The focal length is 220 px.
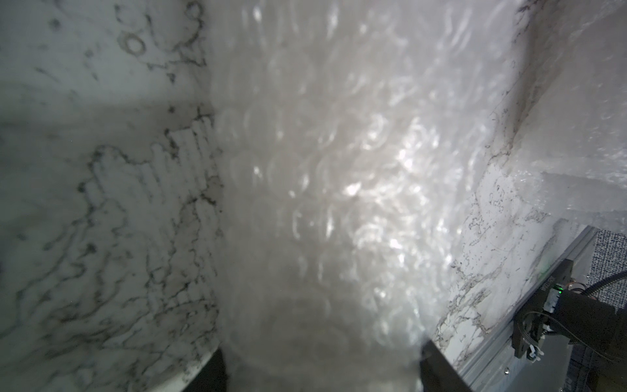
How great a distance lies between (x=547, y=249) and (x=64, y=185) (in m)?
0.493

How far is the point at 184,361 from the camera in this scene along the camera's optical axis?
0.288 ft

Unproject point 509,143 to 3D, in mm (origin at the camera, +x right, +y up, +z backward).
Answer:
(166, 45, -189)

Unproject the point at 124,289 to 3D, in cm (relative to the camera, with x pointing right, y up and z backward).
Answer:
(-6.5, -2.9, -7.3)

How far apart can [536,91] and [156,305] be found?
0.290 m

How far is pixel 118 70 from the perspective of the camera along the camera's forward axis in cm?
6.2

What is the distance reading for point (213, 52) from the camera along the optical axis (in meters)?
0.071

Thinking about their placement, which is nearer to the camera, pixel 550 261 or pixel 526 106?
pixel 526 106

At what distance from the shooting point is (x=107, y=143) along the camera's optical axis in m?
0.064

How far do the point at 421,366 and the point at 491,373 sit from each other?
1.180 ft

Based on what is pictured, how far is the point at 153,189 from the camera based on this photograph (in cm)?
7.2

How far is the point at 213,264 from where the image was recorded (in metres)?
0.086

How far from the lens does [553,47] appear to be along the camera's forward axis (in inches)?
6.88

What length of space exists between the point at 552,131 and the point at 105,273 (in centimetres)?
28.6

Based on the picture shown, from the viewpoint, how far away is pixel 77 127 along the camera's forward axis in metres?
0.060

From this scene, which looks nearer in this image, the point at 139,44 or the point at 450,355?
the point at 139,44

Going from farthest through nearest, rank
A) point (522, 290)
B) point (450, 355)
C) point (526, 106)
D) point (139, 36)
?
point (522, 290) → point (450, 355) → point (526, 106) → point (139, 36)

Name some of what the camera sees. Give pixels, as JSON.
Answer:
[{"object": "roll", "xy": [322, 186]}]
